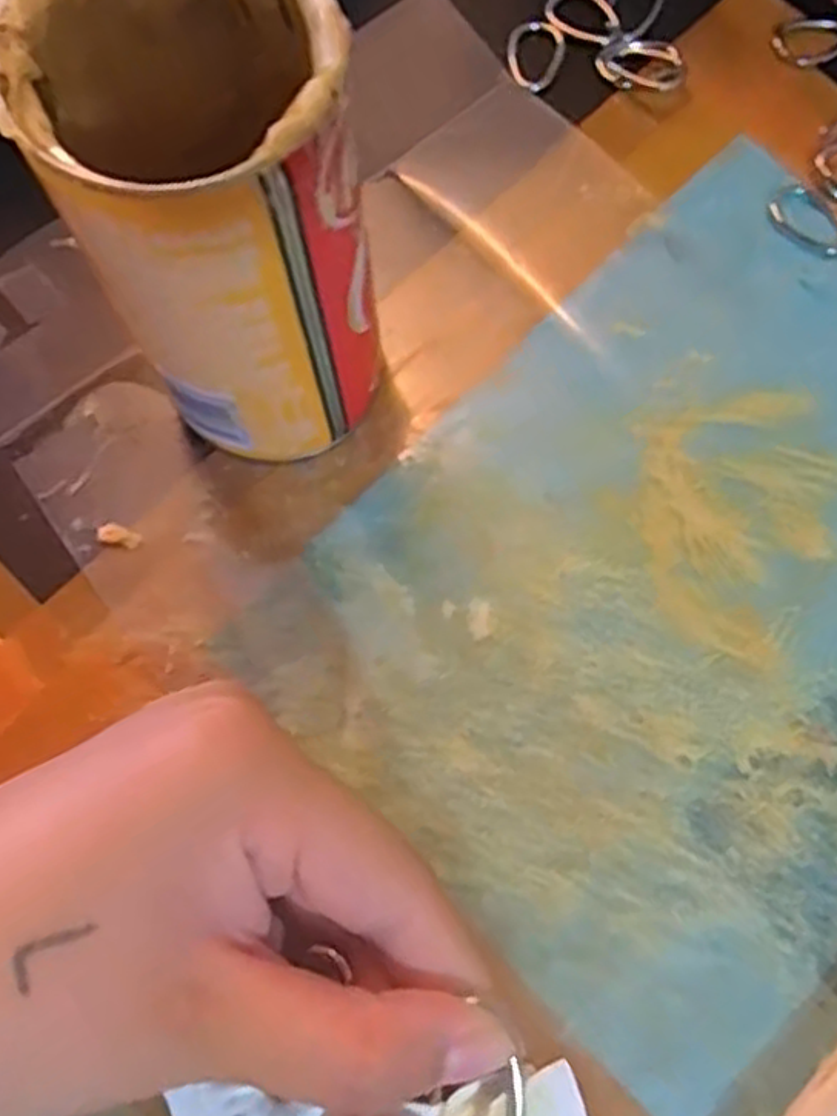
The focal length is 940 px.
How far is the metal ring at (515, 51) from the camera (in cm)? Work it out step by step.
Endpoints: (535, 18), (535, 94)
Actual size ≈ 2.6 cm
Size in the image = 94 − 18 = 76 px
Distance = focal length × actual size / size in the image = 940 × 2.6 / 76 = 32.2 cm
